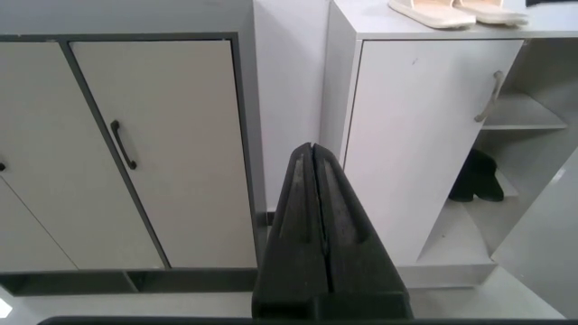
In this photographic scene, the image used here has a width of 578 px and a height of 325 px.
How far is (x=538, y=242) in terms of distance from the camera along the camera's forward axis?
618 mm

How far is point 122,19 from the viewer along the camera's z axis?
1.404 ft

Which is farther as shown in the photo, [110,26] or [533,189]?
[533,189]

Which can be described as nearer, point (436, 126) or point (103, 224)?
point (436, 126)

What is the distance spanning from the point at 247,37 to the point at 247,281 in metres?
0.585

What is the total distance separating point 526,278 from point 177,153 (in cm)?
80.3

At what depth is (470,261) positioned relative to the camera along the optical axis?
732 mm

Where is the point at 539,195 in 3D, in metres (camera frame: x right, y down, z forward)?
(0.518, 0.060, 0.596)

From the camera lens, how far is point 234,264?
700 millimetres

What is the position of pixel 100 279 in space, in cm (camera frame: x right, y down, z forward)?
(-47.6, 28.8, 73.9)

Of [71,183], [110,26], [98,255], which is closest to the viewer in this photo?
[110,26]

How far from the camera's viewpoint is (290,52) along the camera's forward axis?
0.630m

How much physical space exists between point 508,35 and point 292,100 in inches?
16.74

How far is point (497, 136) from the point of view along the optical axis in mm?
729

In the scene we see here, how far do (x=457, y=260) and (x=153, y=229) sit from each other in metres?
0.726

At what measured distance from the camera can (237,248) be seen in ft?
2.174

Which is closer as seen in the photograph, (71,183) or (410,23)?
(410,23)

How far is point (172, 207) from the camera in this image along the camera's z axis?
0.569 meters

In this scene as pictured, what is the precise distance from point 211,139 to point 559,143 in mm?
656

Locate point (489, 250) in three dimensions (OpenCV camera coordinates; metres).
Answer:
(0.513, 0.214, 0.736)

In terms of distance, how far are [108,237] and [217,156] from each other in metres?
0.335

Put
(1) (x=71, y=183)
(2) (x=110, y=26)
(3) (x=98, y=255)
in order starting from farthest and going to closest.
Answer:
(3) (x=98, y=255) > (1) (x=71, y=183) > (2) (x=110, y=26)

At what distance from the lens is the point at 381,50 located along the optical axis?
391 millimetres
